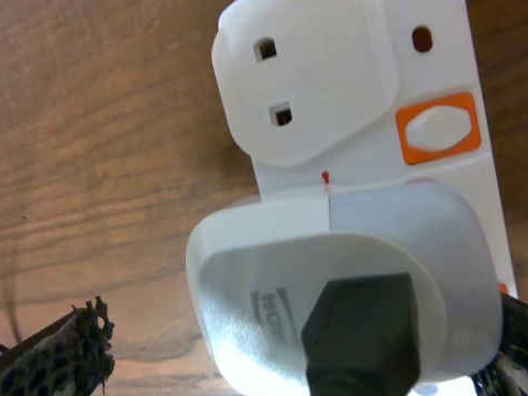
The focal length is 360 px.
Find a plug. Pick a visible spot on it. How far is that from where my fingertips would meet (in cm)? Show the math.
Where the fingertips would meet: pixel (263, 327), depth ≈ 9.5 cm
Plug: pixel (305, 65), depth ≈ 9.9 cm
Ahead = object depth − fingertip depth = 9.9 − 9.5 = 0.4 cm
Right of the fingertips ≈ 1.2 cm
Down from the fingertips ≈ -7.1 cm
Distance = √(ahead² + right² + down²) = √(0.4² + 1.2² + (-7.1)²) = 7.2 cm
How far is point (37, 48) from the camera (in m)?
0.156
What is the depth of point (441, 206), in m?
0.073
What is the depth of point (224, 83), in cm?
10.5
